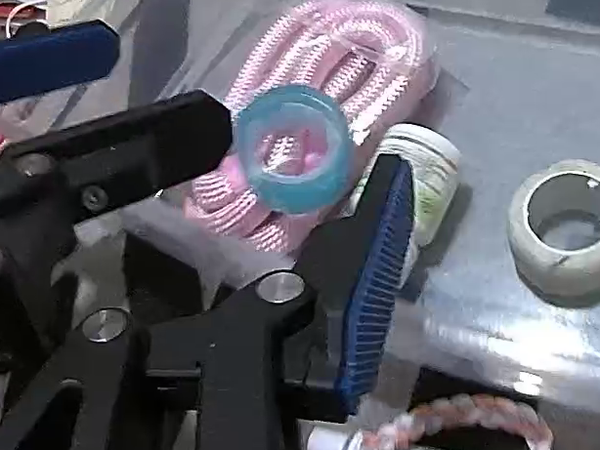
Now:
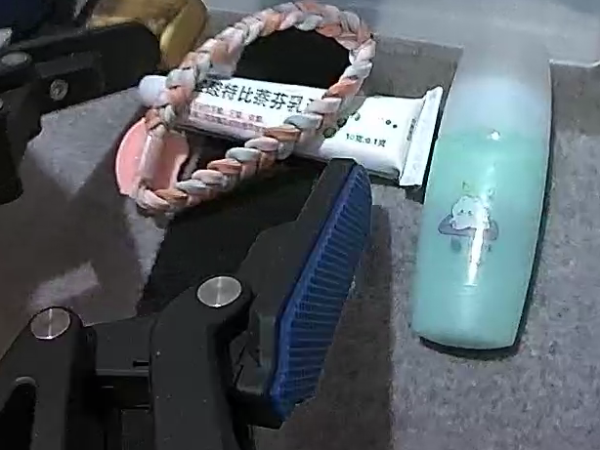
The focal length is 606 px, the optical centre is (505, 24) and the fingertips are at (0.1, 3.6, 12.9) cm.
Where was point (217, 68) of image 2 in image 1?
[399, 449]
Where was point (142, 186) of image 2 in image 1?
out of view
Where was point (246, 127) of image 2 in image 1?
out of view
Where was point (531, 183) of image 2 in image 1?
out of view
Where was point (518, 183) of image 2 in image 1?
out of view
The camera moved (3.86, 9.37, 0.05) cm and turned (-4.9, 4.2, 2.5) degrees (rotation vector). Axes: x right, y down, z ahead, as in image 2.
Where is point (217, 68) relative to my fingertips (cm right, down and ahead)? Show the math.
Match in image 1: (399, 449)
Lens distortion: too large to triangulate
Depth ≈ 13.9 cm
Right of the camera ≈ -7.2 cm
Down from the camera ≈ 1.1 cm
From the fingertips = (right, down, depth) − fingertips = (-7.2, 1.1, 13.9) − (0.1, 3.6, 12.9) = (-7.3, -2.5, 1.0) cm
Is that point where the fingertips would close? no
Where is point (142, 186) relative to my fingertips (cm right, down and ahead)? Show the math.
Match in image 1: out of view, so can't triangulate
Depth ≈ 12.4 cm
Right of the camera ≈ -8.8 cm
Down from the camera ≈ 3.9 cm
From the fingertips = (right, down, depth) − fingertips = (-8.8, 3.9, 12.4) − (0.1, 3.6, 12.9) = (-8.9, 0.3, -0.5) cm
Is that point where the fingertips would close? no
